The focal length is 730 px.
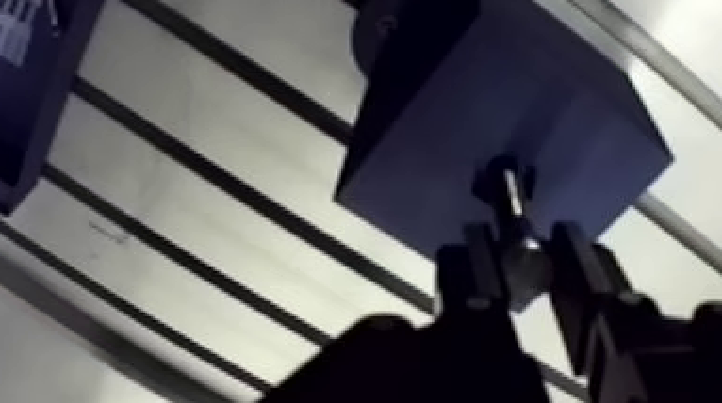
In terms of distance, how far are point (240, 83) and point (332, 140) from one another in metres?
0.043

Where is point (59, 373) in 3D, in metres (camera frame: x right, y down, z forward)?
(-0.170, 0.097, 0.374)

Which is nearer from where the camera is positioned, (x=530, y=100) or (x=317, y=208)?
(x=530, y=100)

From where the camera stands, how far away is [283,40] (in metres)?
0.270

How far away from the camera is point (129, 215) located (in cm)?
32.2

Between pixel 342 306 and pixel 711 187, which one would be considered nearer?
pixel 711 187

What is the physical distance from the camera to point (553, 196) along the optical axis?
21.1cm

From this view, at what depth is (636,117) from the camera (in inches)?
8.14

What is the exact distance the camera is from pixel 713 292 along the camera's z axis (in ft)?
1.010

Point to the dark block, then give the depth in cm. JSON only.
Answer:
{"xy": [438, 83], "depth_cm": 19.7}

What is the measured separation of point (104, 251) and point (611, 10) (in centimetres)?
25.2

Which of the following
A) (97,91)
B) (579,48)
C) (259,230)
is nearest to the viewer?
(579,48)

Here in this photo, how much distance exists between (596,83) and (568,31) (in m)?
0.045

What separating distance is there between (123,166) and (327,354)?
214 mm

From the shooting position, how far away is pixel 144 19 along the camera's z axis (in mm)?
272

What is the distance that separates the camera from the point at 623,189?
0.680 feet

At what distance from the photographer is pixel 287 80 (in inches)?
10.96

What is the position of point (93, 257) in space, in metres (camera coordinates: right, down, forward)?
(-0.132, 0.028, 0.339)
